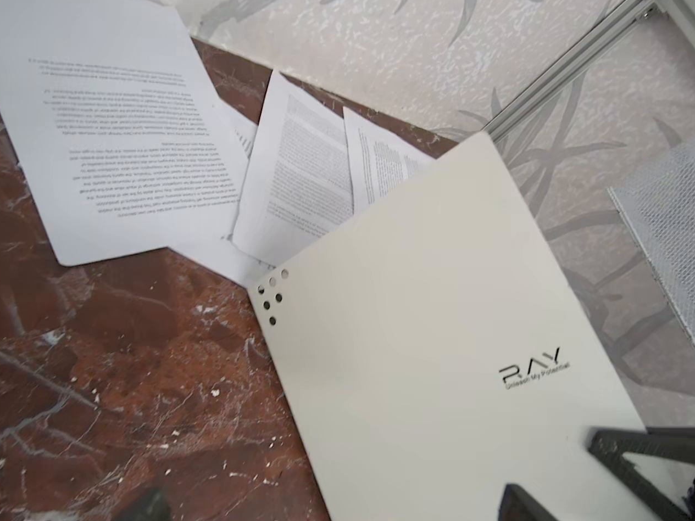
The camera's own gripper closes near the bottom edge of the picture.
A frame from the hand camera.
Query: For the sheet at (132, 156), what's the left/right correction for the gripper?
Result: 189 mm left
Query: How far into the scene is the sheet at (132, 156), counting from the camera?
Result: 356 mm
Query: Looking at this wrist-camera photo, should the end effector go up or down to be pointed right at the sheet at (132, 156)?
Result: up
